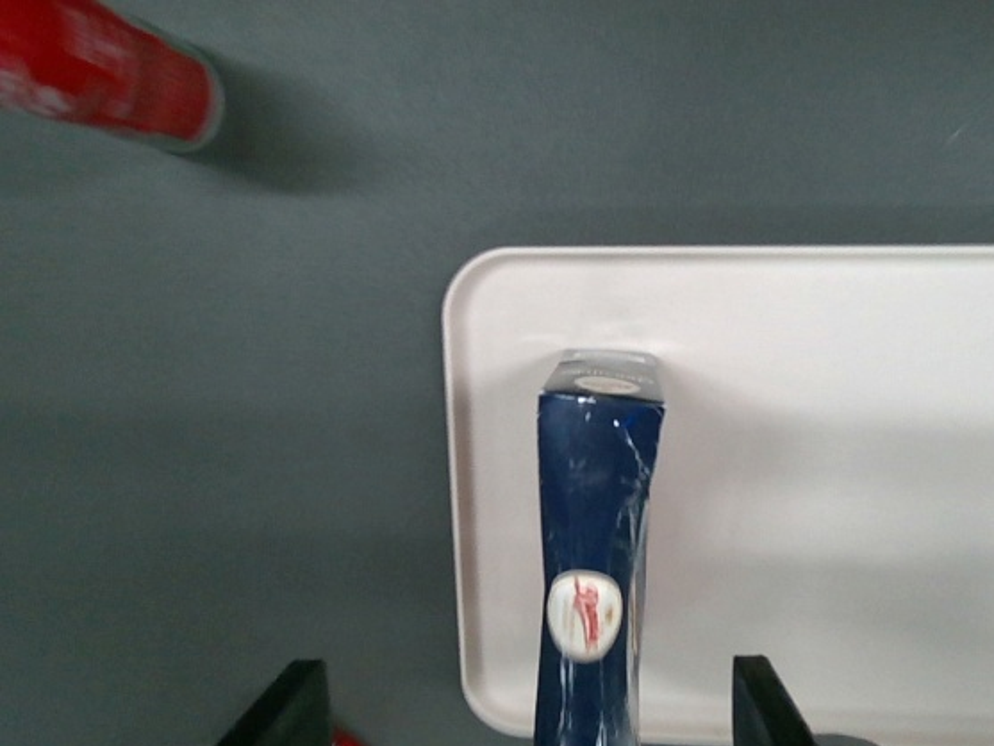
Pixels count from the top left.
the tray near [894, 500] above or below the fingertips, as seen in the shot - Above
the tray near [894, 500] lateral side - Right
